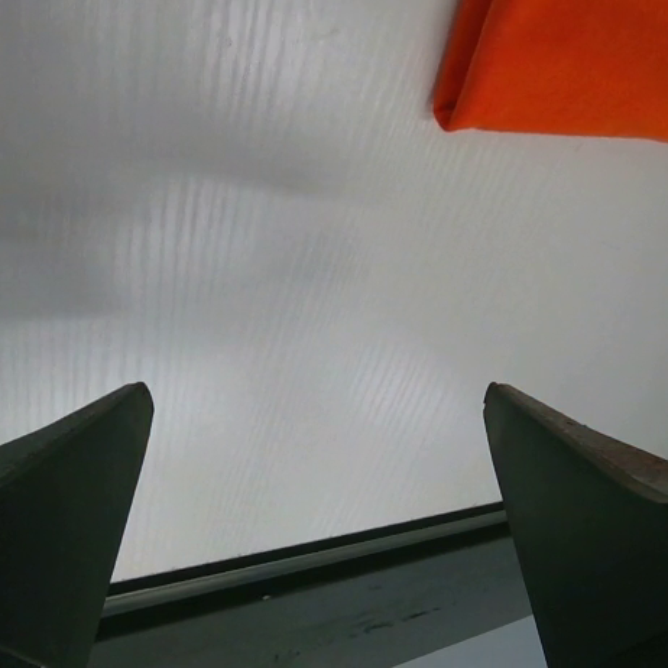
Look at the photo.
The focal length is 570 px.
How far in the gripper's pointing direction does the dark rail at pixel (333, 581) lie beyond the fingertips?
It's 8 mm.
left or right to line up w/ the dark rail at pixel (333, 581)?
Going by the photo, right.
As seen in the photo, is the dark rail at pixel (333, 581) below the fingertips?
Yes.
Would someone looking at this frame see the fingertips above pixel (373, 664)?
Yes.
